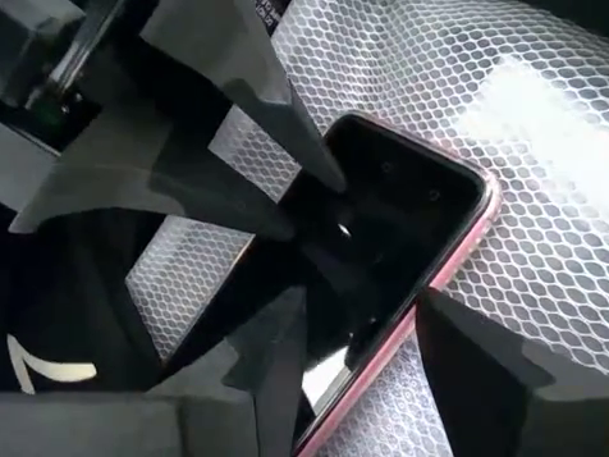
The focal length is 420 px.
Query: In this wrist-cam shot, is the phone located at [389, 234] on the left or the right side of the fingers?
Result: Right
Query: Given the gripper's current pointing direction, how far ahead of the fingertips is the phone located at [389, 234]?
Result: 0.018 m
